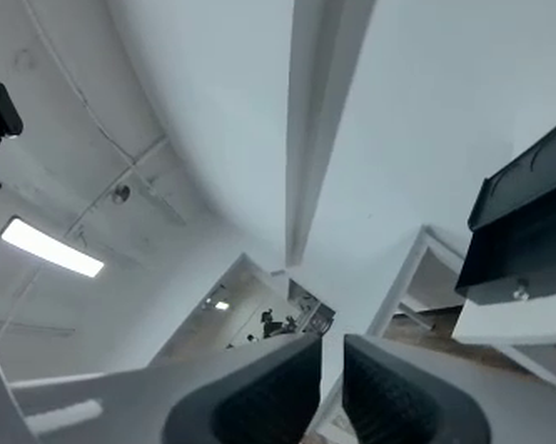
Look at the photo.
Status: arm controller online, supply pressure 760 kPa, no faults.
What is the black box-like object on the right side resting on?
It is resting on a white surface.

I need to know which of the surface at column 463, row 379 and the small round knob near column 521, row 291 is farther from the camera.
I think the small round knob near column 521, row 291.

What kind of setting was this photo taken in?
An indoor room with white walls

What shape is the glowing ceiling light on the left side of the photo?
Rectangular

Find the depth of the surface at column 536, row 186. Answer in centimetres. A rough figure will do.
Roughly 23 cm.

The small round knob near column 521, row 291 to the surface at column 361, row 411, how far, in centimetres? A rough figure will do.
approx 30 cm

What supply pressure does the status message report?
760 kPa

